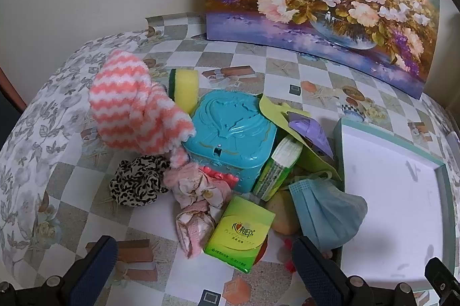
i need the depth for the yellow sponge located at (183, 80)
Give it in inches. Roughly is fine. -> 7 in.
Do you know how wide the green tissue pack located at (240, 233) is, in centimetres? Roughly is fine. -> Close to 5 cm.
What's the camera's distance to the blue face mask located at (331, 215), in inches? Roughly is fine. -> It's roughly 7 in from the lens.
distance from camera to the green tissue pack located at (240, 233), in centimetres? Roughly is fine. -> 18 cm or so.
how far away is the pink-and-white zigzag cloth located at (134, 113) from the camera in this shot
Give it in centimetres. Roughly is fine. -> I'd estimate 17 cm.
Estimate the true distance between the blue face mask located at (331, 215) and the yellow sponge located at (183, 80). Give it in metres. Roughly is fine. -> Looks like 0.20 m.
